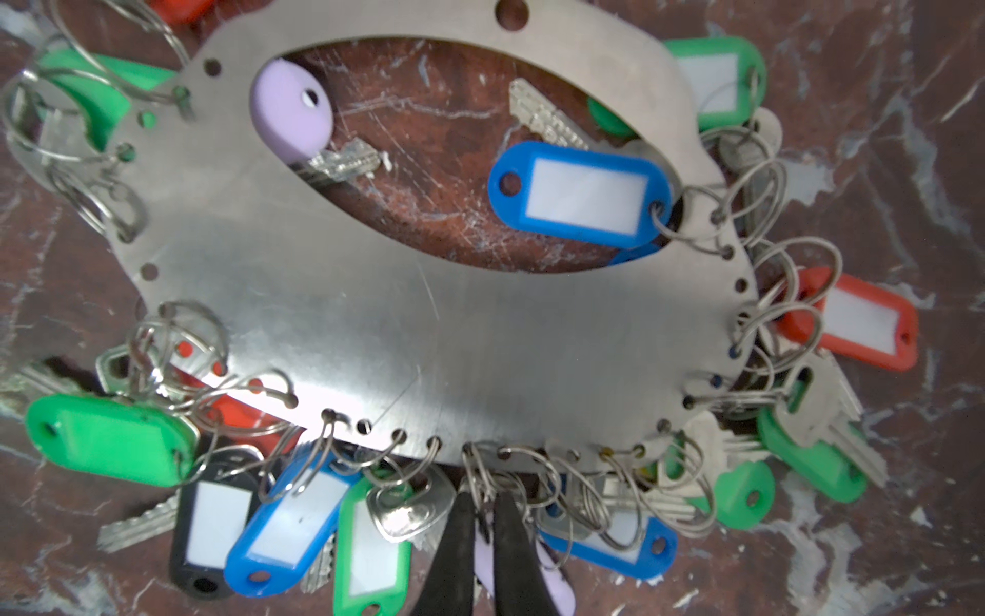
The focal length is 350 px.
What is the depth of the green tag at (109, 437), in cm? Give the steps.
Actual size ~ 2.2 cm
Edge pixels: (102, 475), (116, 402)
Size in the image = sqrt((116 - 102)**2 + (475 - 402)**2) = 74 px
Depth = focal length * actual size / size in the image = 350 * 2.2 / 74 = 10.4 cm
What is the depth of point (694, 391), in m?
0.100
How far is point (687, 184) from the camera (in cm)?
9.6
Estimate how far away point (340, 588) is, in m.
0.105
